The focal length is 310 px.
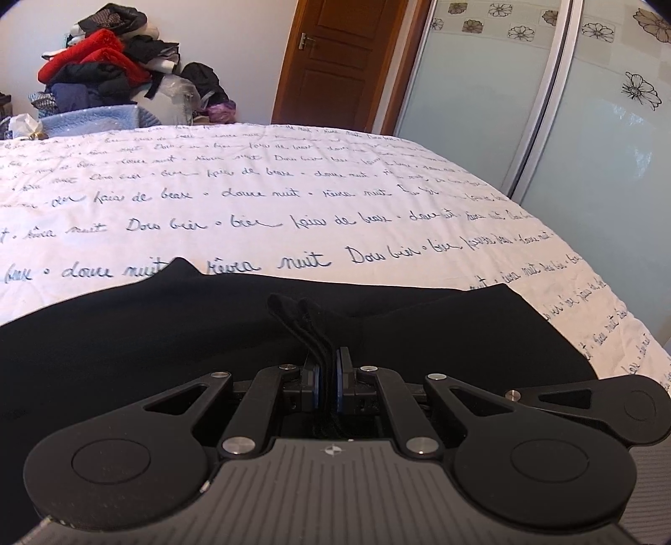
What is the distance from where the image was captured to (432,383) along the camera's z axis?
0.293 ft

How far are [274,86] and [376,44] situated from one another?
91.1 centimetres

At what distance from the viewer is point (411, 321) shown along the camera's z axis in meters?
0.206

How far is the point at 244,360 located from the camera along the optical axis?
0.522 feet

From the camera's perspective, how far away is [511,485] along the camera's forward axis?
0.043m

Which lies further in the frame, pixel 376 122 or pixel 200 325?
pixel 376 122

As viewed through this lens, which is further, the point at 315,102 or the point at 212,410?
the point at 315,102

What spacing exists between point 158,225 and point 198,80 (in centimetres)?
199.9

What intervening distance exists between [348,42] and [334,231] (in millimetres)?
2429

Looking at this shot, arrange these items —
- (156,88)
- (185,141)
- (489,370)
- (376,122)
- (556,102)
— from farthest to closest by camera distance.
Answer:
(376,122)
(156,88)
(556,102)
(185,141)
(489,370)

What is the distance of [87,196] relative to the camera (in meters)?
0.261

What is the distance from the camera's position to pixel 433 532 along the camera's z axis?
39 millimetres

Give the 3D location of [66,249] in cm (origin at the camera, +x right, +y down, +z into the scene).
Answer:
(-22.8, -2.8, 19.6)

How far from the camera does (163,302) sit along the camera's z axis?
0.172 m

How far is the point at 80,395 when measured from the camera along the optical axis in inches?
4.37

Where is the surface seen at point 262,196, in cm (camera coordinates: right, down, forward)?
(-7.9, -9.7, 34.1)

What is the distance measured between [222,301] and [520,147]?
38.32 inches

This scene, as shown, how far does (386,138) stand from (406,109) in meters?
0.793

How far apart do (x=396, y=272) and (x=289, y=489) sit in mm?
246

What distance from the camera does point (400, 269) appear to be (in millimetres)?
285

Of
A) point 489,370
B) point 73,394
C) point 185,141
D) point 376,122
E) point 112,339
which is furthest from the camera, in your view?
point 376,122

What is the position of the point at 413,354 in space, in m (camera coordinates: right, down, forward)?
(0.050, 0.044, 0.185)

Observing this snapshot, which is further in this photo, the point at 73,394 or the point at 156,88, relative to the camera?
the point at 156,88
